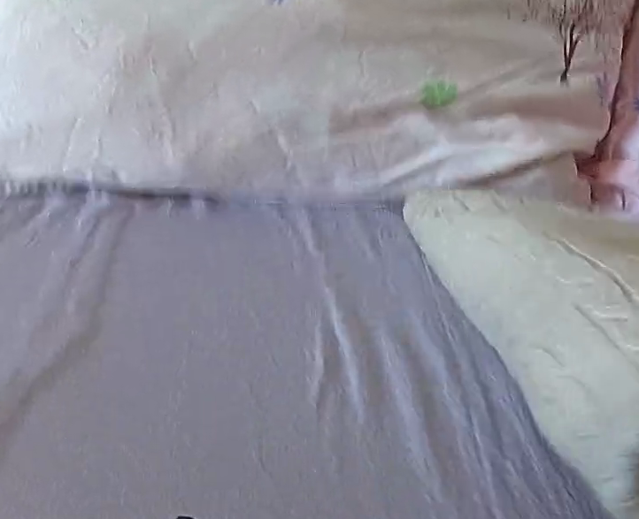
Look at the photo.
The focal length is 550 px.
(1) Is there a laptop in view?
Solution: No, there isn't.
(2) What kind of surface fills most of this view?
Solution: Wrinkled, spread-out cloth
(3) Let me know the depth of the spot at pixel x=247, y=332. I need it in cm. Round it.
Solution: 24 cm
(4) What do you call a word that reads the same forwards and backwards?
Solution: A palindrome
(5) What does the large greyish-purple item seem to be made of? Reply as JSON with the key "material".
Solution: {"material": "fabric"}
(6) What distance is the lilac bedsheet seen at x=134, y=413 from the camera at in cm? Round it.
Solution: 20 cm
